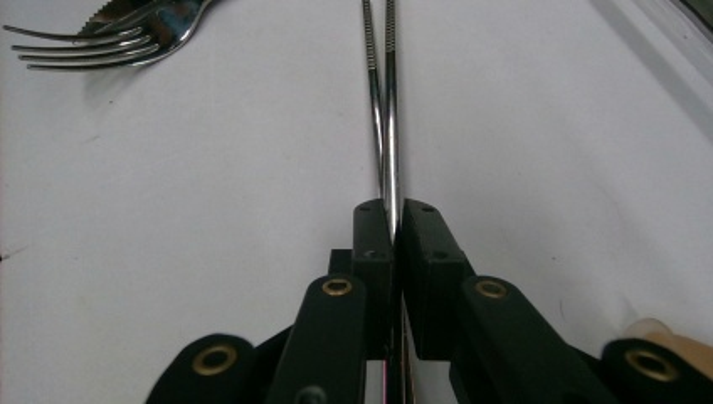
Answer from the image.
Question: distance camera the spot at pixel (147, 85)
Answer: 5.5 inches

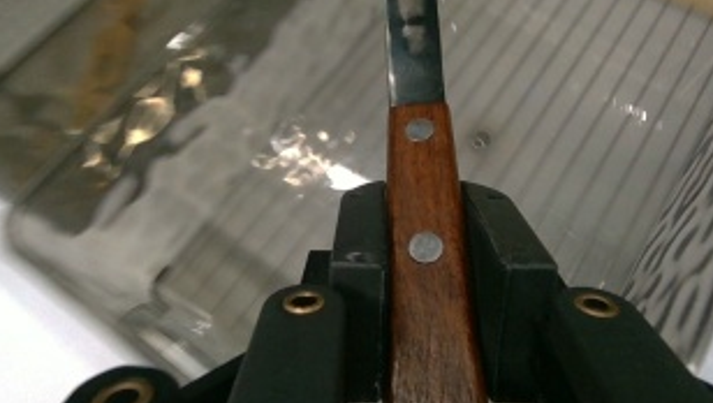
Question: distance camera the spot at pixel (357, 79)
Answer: 8.8 inches

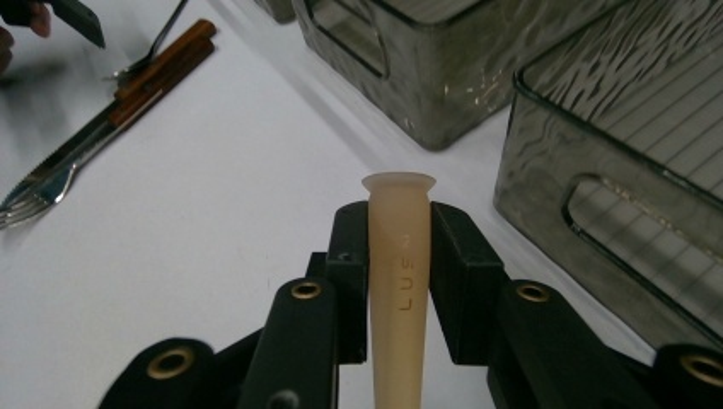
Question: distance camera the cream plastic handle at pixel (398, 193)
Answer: 3.8 inches

